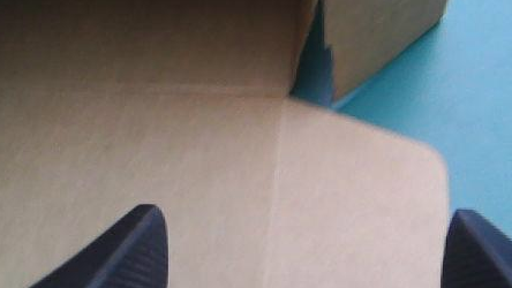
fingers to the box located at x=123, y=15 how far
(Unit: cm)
31.3

